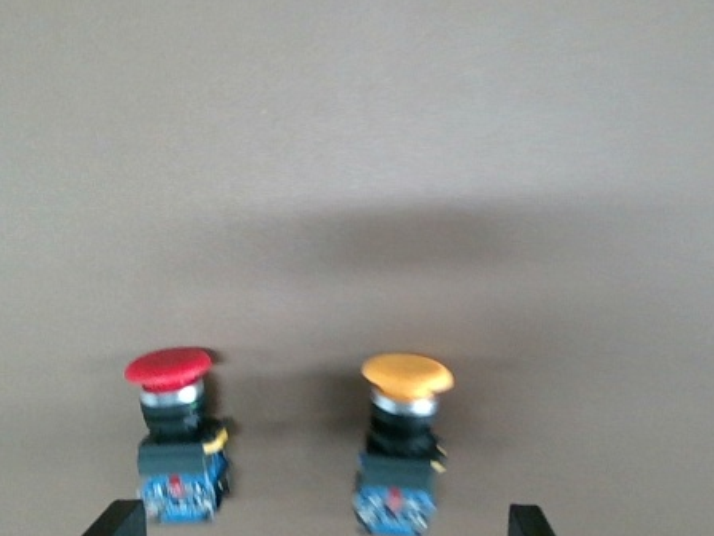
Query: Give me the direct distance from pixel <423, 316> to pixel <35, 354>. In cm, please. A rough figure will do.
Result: Around 20 cm, point to point.
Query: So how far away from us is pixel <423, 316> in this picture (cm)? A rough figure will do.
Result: I'd estimate 29 cm.
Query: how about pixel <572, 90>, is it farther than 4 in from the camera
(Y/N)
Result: Y
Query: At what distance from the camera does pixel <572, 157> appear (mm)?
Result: I'd estimate 278 mm.
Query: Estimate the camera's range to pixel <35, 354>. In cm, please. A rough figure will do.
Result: It's 31 cm away.
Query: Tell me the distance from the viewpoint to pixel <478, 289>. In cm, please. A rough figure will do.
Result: Depth: 29 cm.
